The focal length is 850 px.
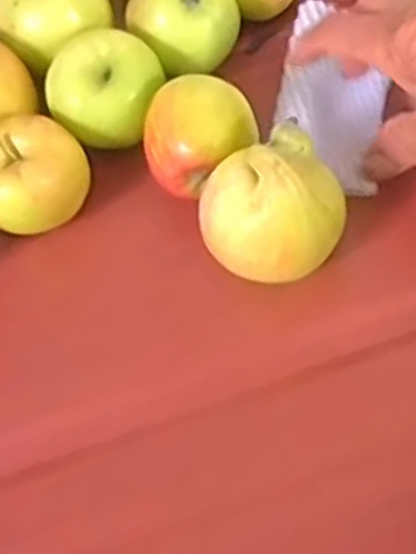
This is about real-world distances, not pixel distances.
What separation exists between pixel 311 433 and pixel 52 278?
0.508 ft

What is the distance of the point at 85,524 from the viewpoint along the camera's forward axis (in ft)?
1.266

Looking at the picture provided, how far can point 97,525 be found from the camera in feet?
1.264

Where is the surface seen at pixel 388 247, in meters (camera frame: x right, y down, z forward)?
(0.090, -0.014, 0.415)

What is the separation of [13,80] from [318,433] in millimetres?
236

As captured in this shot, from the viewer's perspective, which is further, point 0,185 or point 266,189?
point 0,185

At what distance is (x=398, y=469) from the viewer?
0.361 m

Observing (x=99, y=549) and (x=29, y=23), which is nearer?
(x=99, y=549)

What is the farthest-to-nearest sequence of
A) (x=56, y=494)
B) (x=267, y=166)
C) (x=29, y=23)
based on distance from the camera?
1. (x=29, y=23)
2. (x=56, y=494)
3. (x=267, y=166)

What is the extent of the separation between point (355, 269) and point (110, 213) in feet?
0.432

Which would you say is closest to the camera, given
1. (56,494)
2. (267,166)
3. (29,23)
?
(267,166)

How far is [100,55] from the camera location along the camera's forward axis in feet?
1.402

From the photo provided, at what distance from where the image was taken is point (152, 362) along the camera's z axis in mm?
420

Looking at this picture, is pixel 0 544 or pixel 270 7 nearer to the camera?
pixel 0 544

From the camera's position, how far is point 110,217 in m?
0.451

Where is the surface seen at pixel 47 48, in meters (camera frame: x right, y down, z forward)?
(-0.087, -0.124, 0.457)

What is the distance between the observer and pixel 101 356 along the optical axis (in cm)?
42.6

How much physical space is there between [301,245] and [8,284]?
0.524 feet

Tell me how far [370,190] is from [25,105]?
0.606 feet

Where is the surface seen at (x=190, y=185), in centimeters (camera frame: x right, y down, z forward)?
(-0.8, -4.5, 41.4)

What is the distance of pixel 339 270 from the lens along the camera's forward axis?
418mm

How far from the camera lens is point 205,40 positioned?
0.445 metres
